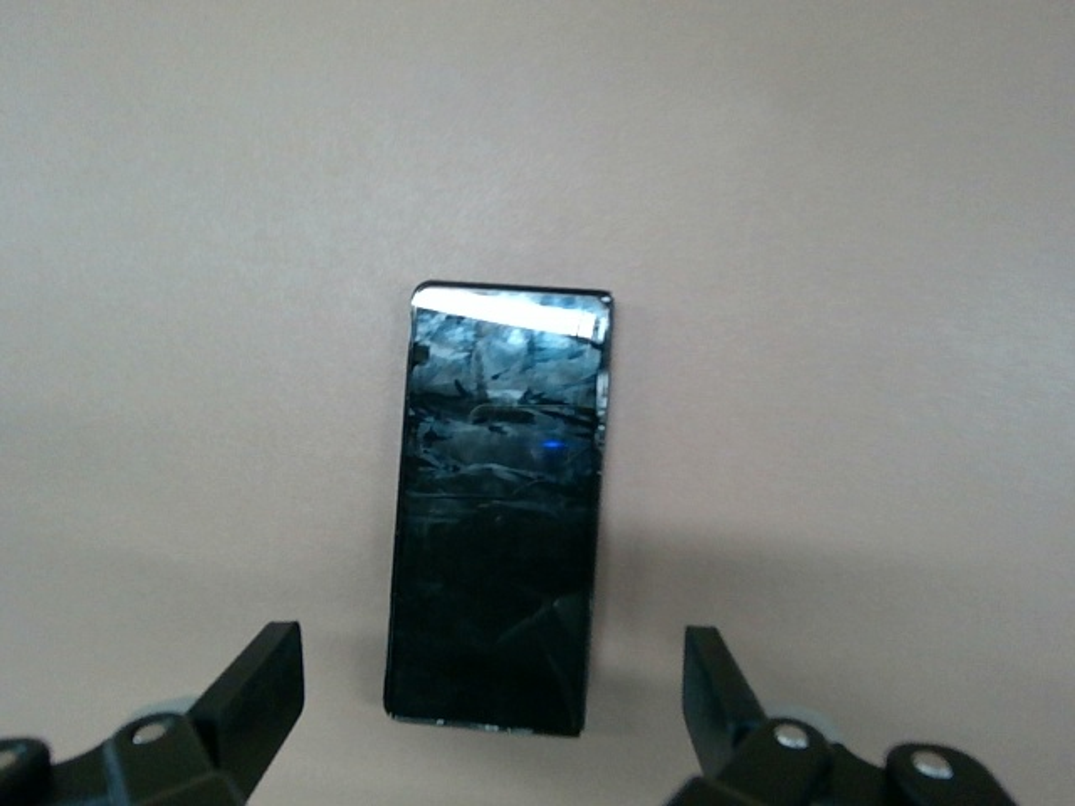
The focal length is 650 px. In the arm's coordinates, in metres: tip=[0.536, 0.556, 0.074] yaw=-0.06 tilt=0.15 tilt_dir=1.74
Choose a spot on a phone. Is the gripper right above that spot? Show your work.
Phone: pixel (499, 536)
Where the gripper would land: (515, 584)
Offset right in the picture ~ -0.005 m
Offset up in the picture ~ 0.016 m
Picture right, in the arm's axes = (cos(yaw), sin(yaw)) = (cos(-0.06), sin(-0.06)) = (0.998, -0.060)
Picture up, in the arm's axes = (-sin(yaw), cos(yaw)) = (0.060, 0.998)
Move = offset right * picture right + offset up * picture up = -0.005 * (0.998, -0.060) + 0.016 * (0.060, 0.998) = (-0.004, 0.016) m
Target = tip + move = (0.536, 0.556) + (-0.004, 0.016) = (0.532, 0.572) m
Length of the move = sqrt((-0.004)**2 + 0.016**2) = 0.016 m
Lined up (within 0.02 m)? 0.016 < 0.02, so yes
